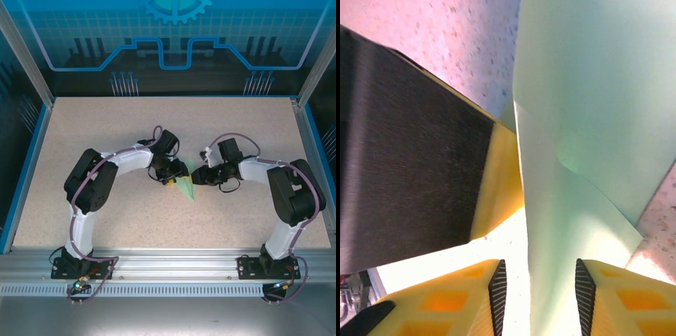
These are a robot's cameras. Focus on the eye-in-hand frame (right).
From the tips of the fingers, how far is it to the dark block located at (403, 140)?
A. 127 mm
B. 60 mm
B.

